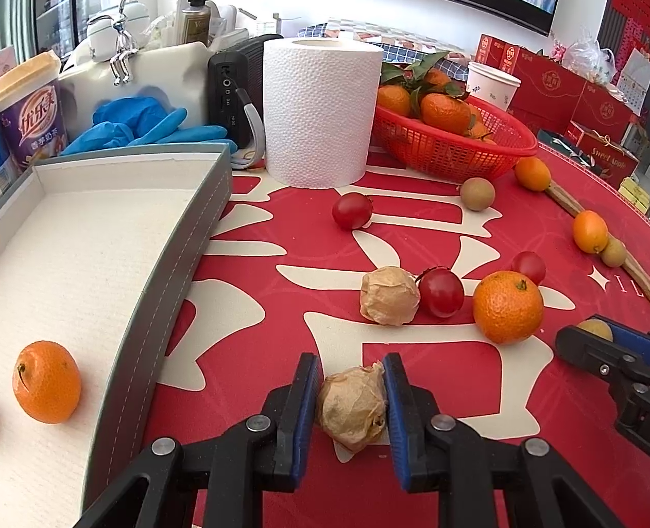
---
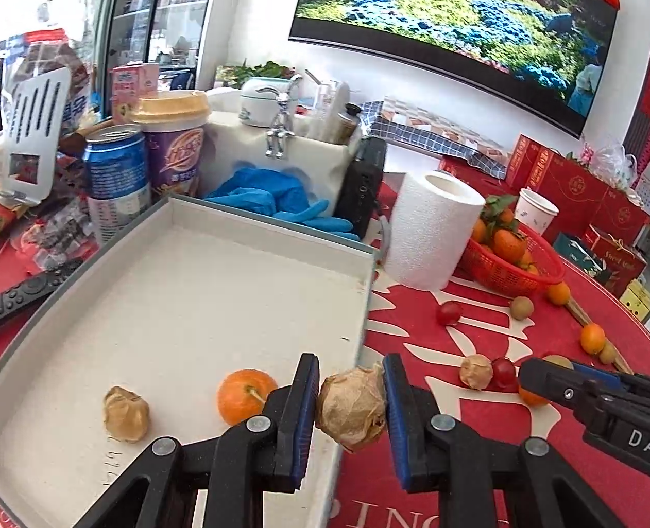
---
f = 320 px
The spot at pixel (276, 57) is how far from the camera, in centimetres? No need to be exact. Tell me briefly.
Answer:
Somewhere near 163cm.
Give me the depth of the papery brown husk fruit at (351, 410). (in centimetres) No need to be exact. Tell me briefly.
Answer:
About 9cm from the camera.
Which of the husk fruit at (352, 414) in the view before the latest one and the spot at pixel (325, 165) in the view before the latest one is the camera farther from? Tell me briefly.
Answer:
the spot at pixel (325, 165) in the view before the latest one
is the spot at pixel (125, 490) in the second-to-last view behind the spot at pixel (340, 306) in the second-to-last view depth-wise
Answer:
Nope
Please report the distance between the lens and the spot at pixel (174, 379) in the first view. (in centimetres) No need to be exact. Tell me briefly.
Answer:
Looks like 12cm.
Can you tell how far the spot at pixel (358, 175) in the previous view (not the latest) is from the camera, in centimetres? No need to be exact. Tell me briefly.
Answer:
22cm from the camera.
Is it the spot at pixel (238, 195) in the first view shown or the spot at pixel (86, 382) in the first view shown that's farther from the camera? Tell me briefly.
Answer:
The spot at pixel (238, 195) in the first view shown is the farther one.
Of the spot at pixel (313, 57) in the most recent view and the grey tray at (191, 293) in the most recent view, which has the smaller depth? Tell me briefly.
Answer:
The grey tray at (191, 293) in the most recent view is the nearer one.
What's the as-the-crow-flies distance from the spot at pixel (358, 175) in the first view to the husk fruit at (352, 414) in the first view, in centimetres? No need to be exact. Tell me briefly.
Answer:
Straight line: 17cm.
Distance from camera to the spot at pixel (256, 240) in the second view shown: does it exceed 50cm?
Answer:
Nope
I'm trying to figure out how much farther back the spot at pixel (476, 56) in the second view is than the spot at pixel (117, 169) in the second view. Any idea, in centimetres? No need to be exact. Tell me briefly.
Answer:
111cm.
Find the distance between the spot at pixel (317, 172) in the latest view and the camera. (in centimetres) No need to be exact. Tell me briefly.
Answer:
It's roughly 30cm from the lens.
